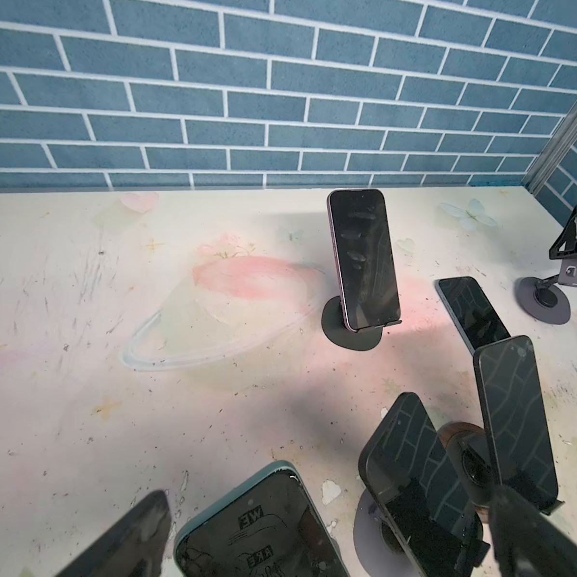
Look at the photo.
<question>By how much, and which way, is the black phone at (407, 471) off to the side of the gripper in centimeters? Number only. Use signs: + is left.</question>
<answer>-5.8</answer>
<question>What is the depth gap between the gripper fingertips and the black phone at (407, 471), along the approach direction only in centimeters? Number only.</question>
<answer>9.3</answer>
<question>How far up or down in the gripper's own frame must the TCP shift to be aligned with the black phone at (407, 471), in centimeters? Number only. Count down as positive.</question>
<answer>10.2</answer>
